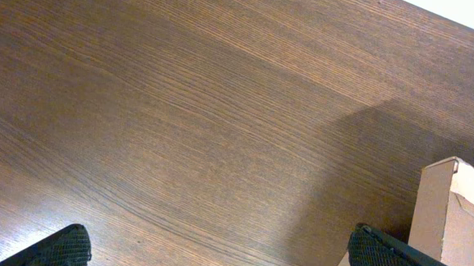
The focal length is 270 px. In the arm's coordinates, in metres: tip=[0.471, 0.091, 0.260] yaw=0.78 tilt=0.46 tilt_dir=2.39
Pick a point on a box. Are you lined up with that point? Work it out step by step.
Box: at (454, 227)
Going straight down, the gripper lands at: (225, 168)
Gap right in the picture ≈ 0.254 m
Gap up in the picture ≈ -0.054 m
Picture right, in the arm's axes = (cos(yaw), sin(yaw)) = (cos(0.78), sin(0.78)) = (0.711, 0.703)
Picture up, in the arm's axes = (-sin(yaw), cos(yaw)) = (-0.703, 0.711)
Move = gap right * picture right + gap up * picture up = 0.254 * (0.711, 0.703) + (-0.054) * (-0.703, 0.711) = (0.219, 0.140) m
New position = tip + move = (0.471, 0.091) + (0.219, 0.140) = (0.690, 0.231) m
Length of the move = sqrt(0.219^2 + 0.140^2) = 0.260 m
Lined up (within 0.02 m)? 0.260 >= 0.02, so no
